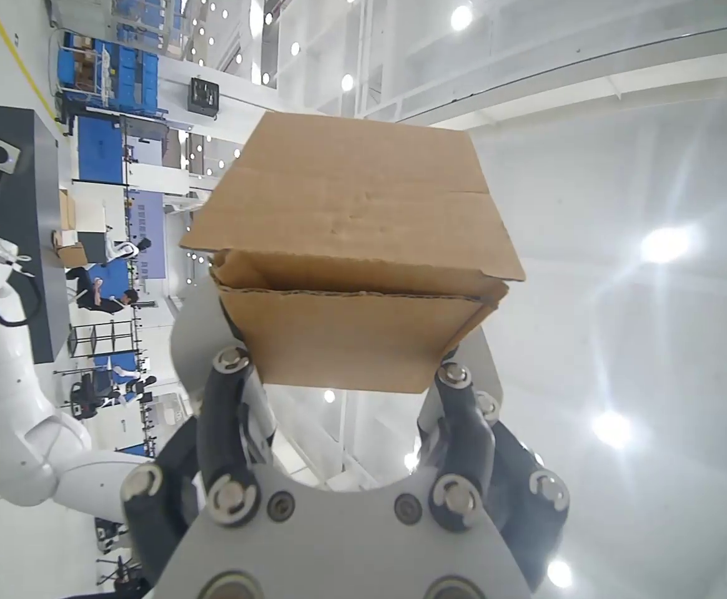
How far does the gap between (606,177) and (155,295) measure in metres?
9.023

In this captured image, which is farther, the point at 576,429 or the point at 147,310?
the point at 147,310

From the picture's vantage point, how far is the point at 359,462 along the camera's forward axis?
609.8 cm

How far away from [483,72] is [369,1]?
125.63 inches

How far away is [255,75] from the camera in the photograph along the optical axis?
7.313 metres

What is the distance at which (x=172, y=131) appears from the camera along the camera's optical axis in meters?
7.165

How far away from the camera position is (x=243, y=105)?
6810 millimetres

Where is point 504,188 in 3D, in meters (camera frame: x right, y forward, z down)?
(2.275, 4.868, -1.782)

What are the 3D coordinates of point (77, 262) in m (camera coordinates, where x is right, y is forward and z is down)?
(-1.109, 1.038, -0.144)

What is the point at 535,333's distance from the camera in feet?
15.551

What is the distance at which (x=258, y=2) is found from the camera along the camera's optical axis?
6406 millimetres

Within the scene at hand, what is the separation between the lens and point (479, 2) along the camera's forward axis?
4.882m

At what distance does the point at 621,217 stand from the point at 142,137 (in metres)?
9.064

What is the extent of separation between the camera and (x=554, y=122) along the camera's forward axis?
13.978 ft

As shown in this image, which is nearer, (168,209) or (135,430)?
(135,430)

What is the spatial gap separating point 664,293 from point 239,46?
10.019 meters

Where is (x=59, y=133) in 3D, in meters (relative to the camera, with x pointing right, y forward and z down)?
(-5.381, 4.537, -2.958)

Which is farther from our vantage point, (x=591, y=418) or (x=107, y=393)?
(x=107, y=393)

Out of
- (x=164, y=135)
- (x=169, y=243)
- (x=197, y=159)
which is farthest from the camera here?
(x=197, y=159)

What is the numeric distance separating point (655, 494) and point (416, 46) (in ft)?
25.778

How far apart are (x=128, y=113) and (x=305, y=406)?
7.546 meters

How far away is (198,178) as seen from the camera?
784.0 cm

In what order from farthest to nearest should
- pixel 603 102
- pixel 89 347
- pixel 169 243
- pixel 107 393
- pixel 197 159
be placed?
pixel 197 159
pixel 169 243
pixel 89 347
pixel 107 393
pixel 603 102
